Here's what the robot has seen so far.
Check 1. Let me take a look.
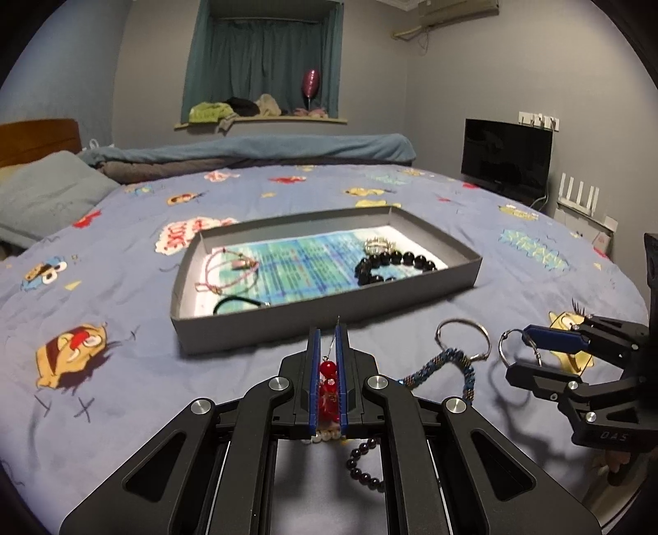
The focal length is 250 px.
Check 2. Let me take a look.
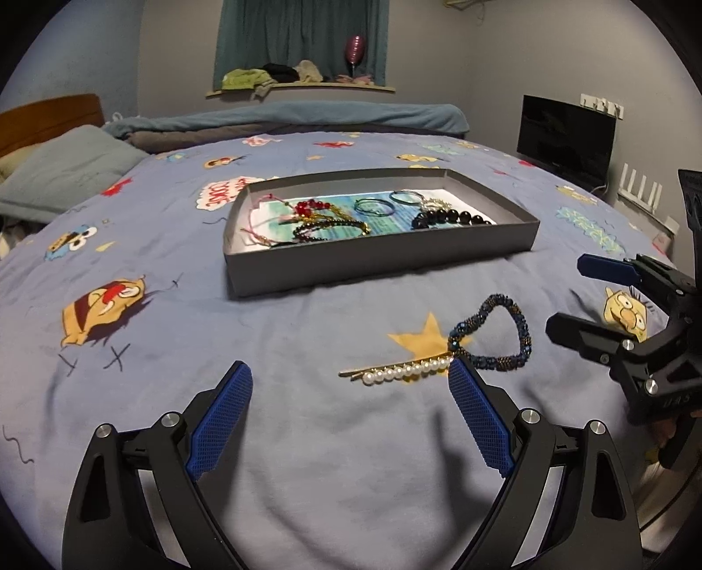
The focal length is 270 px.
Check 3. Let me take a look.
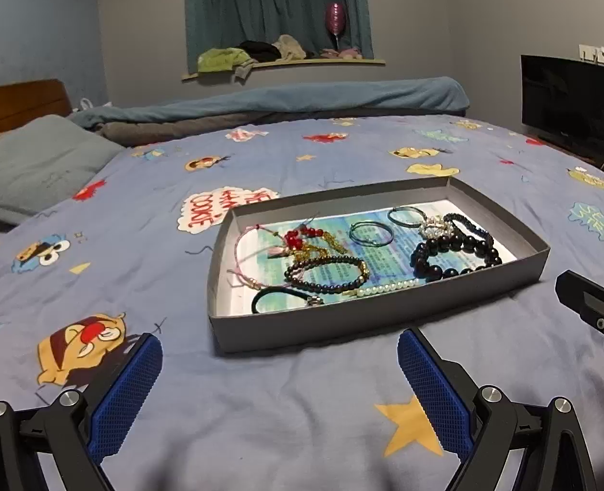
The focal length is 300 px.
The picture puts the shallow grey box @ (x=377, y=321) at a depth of 0.194 m.
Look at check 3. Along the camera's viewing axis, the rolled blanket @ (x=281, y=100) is 1.096 m out.
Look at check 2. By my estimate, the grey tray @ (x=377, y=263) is 0.195 m from the camera.
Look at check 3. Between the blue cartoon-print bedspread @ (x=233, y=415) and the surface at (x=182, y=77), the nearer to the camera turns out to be the blue cartoon-print bedspread @ (x=233, y=415).
